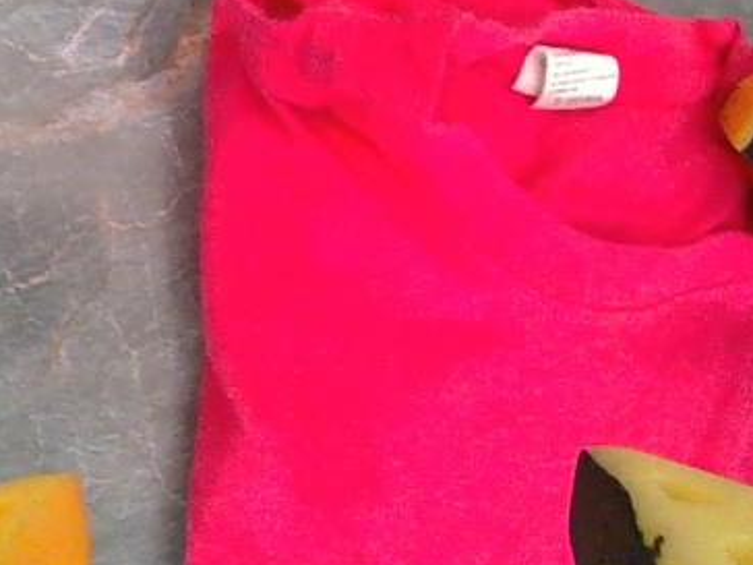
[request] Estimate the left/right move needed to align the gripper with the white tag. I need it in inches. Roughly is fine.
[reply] Right 3 inches.
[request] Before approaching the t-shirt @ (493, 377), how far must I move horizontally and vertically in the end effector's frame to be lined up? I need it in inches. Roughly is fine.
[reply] Right 2 inches and down 3 inches.
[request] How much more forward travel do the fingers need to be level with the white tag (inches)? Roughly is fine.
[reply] 6 inches.
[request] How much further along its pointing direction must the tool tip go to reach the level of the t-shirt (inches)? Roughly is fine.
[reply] 5 inches.
